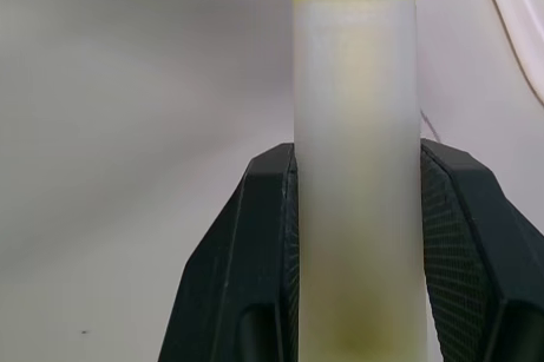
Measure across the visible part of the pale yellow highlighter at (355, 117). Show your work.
Physical size ≈ 2.3 cm
Edges: (295, 118), (418, 116)
Size in the image = √((418 − 295)² + (118 − 116)²) = 123 px
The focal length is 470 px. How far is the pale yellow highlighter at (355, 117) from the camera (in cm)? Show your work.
Depth = focal length × physical size ÷ size in the image = 470 × 2.3 ÷ 123 = 8.8 cm
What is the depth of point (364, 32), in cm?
8.6
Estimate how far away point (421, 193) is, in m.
0.086
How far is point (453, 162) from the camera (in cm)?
7.9
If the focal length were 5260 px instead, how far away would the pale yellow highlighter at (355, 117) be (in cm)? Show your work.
Depth = focal length × physical size ÷ size in the image = 5260 × 2.3 ÷ 123 = 98.4 cm
